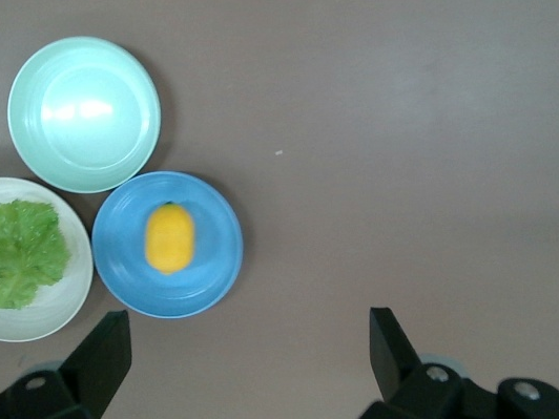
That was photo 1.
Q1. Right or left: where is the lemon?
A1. Left

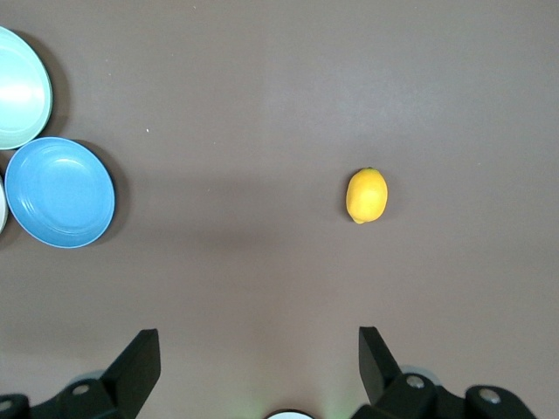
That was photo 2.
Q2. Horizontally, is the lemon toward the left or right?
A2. Right

